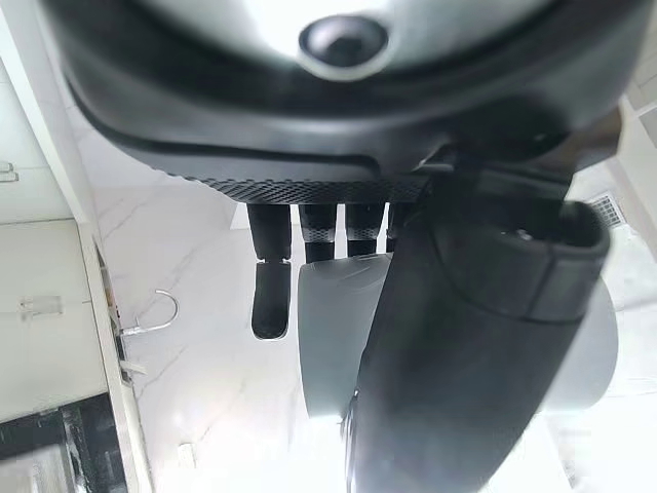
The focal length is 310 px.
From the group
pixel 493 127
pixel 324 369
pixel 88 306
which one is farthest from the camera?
pixel 88 306

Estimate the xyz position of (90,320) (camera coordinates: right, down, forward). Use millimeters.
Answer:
(-986, 244, 1216)

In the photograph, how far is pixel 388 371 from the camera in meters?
0.079

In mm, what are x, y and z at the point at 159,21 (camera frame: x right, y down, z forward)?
(-26, -33, 43)

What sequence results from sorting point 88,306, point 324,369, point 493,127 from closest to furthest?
point 493,127, point 324,369, point 88,306

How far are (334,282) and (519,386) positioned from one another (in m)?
0.074

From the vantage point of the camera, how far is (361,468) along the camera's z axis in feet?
0.291

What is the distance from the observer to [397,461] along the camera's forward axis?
0.080 metres

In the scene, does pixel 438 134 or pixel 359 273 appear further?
pixel 359 273

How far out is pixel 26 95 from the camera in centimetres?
83.1

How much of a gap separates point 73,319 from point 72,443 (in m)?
0.456

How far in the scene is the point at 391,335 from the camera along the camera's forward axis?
0.076m

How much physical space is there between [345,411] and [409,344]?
0.050m

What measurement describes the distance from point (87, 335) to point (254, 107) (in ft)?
5.042

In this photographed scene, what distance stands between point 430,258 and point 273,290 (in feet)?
0.327

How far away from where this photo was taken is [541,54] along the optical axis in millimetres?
41

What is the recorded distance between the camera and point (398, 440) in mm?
78

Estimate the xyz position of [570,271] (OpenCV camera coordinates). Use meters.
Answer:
(0.039, 0.002, 0.053)

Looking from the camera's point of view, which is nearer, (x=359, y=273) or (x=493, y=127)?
(x=493, y=127)

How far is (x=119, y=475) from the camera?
1.112 m

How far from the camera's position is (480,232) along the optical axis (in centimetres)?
5.6

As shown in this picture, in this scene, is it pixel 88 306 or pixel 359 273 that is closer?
pixel 359 273

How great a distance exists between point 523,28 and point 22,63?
1191 mm
